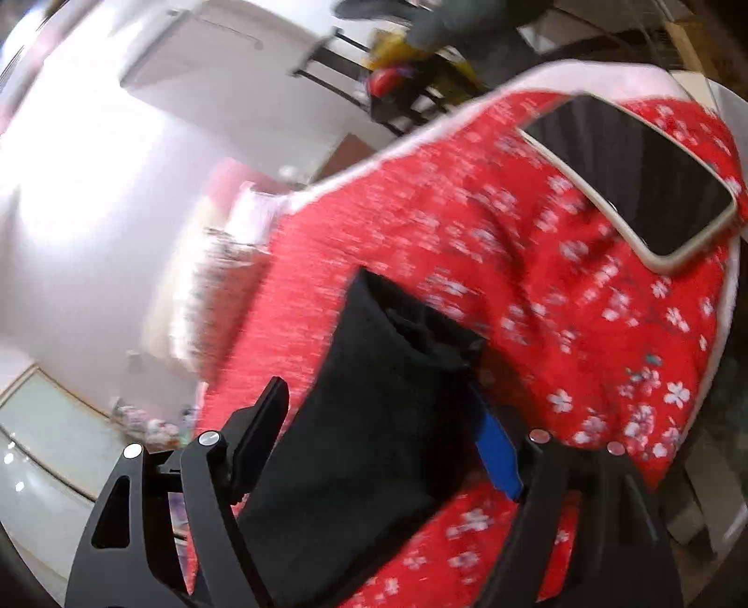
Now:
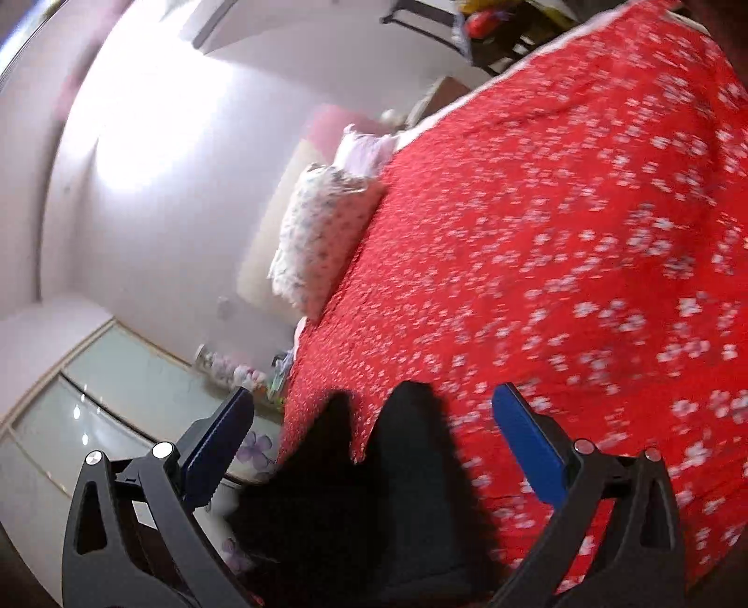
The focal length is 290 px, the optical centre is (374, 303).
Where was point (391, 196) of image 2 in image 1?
[272, 270]
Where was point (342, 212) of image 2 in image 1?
[229, 285]
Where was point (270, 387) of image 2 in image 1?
[183, 441]
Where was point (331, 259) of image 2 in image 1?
[220, 330]
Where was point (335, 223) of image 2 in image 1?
[223, 296]
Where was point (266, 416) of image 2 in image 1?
hidden
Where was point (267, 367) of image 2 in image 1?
[178, 421]
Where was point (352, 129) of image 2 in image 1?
[250, 188]
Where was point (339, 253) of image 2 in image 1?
[226, 325]
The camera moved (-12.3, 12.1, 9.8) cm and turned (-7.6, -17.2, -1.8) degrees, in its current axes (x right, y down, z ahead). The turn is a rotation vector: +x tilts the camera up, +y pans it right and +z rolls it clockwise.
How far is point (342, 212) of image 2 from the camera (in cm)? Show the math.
Same point in image 1: (229, 285)
Lens distortion: too large to triangulate
Depth ~ 115.0 cm
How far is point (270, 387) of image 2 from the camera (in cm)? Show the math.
Same point in image 1: (183, 441)
Lens distortion: too large to triangulate
Depth ~ 216.7 cm
